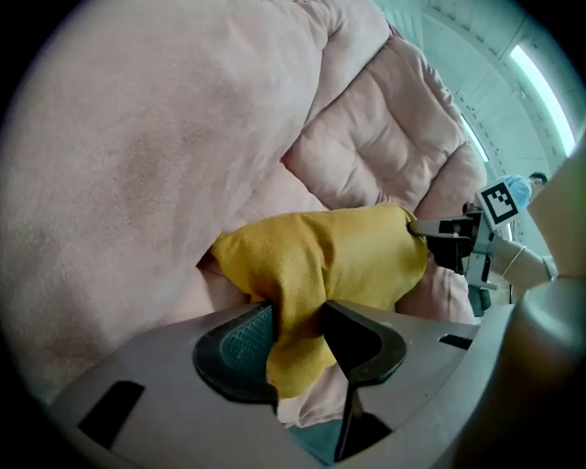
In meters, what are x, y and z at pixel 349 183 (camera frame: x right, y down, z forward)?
(0.109, -0.108, 0.275)

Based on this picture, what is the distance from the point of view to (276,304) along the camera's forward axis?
8.6cm

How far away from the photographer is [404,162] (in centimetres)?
27.3

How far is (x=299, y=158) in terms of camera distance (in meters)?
0.228

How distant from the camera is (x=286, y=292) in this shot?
0.276ft

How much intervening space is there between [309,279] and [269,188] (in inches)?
5.83

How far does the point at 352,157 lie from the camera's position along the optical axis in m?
0.263

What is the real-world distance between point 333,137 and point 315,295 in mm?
273

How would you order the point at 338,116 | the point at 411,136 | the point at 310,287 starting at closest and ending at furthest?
the point at 310,287, the point at 338,116, the point at 411,136

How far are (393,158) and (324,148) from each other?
184mm

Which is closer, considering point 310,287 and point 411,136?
point 310,287

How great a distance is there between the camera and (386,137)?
248 mm

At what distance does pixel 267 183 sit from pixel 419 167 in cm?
38.3

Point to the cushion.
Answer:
(320,256)

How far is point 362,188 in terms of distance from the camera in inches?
11.27

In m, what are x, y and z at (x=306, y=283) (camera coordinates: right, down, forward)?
(0.006, 0.033, 0.091)

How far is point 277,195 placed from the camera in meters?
0.199

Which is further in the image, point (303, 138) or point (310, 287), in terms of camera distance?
point (303, 138)
